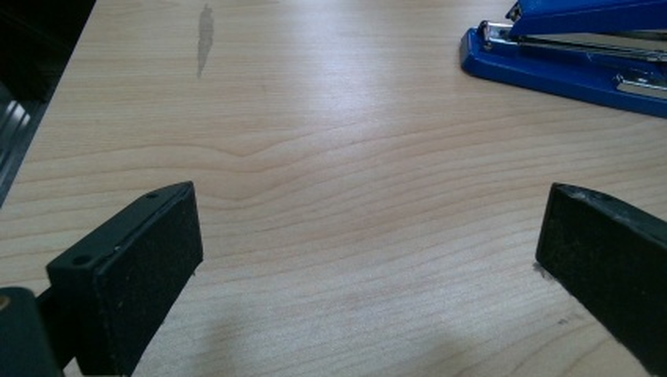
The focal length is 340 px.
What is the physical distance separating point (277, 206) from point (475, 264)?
0.08 metres

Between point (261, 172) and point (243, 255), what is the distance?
0.131 ft

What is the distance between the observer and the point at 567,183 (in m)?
0.15

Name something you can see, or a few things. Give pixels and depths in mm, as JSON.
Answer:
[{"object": "stapler", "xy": [568, 65], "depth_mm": 208}]

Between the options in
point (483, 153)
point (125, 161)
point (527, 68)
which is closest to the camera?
point (125, 161)

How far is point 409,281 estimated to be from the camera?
11.7 centimetres

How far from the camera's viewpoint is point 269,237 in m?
0.12

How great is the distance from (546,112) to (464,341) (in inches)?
5.81

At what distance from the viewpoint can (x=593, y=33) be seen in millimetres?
197

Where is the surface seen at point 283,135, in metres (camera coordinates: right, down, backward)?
(-0.022, -0.024, -0.160)

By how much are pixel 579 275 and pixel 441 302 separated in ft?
0.15

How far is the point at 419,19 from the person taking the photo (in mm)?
256

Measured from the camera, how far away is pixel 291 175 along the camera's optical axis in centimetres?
14.4

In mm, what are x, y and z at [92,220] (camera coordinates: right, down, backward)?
(-87, 12, -122)

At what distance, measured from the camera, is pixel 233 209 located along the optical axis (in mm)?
131

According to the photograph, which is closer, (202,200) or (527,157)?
(202,200)

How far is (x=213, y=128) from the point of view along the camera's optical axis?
0.523 feet

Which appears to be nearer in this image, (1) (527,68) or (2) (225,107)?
(2) (225,107)
